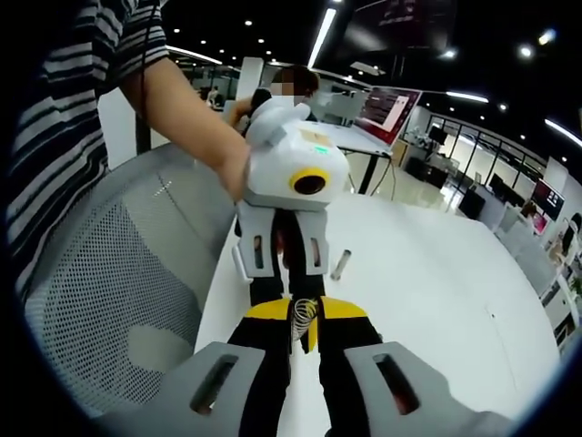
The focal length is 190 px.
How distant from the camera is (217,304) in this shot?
0.715 feet

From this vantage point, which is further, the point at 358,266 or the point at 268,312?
the point at 358,266

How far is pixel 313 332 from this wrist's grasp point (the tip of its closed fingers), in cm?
3.2

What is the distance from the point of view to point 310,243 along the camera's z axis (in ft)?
0.536

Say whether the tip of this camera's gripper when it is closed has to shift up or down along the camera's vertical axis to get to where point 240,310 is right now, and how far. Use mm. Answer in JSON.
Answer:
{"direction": "down", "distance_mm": 59}

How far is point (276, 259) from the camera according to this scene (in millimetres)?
151

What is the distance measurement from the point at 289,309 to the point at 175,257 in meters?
0.212

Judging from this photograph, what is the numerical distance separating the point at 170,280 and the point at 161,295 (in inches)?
1.05

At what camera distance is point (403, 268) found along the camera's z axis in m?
0.344

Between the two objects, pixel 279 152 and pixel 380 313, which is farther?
pixel 380 313

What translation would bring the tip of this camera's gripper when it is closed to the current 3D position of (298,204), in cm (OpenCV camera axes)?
(-0.4, -7.2, 2.8)

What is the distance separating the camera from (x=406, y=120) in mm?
482

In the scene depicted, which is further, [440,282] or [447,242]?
[447,242]

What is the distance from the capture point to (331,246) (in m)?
0.364

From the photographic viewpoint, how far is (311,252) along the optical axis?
6.32 inches

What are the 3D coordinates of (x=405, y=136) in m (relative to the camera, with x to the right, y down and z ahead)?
(2.847, -2.156, 4.271)

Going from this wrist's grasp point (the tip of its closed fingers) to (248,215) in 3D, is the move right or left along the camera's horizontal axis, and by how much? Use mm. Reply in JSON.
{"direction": "left", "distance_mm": 43}

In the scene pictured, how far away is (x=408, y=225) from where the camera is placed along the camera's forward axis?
0.502m

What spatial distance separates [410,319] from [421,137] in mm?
5260

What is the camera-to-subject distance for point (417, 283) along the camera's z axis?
0.310 meters

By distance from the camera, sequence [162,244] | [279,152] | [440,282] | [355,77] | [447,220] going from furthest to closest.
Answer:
[355,77] → [447,220] → [440,282] → [162,244] → [279,152]

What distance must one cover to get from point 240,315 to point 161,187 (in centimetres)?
20.3

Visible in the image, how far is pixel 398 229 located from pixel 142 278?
0.545 metres

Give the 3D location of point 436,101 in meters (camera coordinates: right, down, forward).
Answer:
(4.109, -3.423, 3.842)

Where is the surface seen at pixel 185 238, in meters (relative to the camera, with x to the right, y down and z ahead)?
(-0.170, 0.032, 0.255)

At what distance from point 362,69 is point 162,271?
19.197 ft

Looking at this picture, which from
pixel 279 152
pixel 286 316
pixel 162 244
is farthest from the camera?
pixel 162 244
